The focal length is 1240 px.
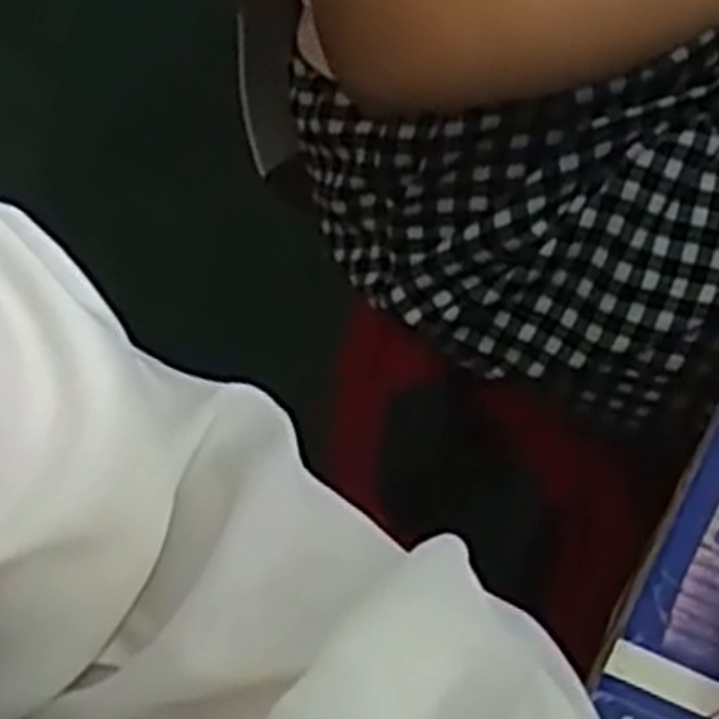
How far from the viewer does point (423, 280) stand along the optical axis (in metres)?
0.663

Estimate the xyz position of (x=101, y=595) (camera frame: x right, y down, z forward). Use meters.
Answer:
(-0.066, 0.061, 0.327)

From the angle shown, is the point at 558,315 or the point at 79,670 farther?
the point at 558,315

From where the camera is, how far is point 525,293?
65.1cm

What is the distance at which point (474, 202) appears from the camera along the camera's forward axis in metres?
0.661

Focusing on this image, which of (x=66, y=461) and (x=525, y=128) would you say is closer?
(x=66, y=461)

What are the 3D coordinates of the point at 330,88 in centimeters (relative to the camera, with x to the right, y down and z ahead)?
(-1.4, -14.4, 69.0)

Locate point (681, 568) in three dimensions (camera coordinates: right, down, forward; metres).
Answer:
(0.102, 0.066, 0.384)

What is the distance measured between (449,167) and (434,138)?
0.017 meters

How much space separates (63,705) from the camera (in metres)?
0.339

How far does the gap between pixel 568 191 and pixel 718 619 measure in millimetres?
306

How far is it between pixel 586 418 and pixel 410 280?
13.9cm

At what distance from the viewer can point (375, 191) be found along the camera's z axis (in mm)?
691

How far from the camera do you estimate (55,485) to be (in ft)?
0.994

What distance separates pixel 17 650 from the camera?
0.327 m

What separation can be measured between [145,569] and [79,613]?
0.067 feet

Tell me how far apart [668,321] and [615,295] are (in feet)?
0.101

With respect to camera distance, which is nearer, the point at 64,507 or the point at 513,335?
the point at 64,507

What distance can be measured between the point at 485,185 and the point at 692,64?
0.122m

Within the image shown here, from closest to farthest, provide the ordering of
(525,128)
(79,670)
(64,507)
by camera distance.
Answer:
(64,507)
(79,670)
(525,128)

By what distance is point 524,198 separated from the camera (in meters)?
0.624

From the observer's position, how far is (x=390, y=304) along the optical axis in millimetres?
683

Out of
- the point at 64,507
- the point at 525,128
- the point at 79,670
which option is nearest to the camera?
the point at 64,507
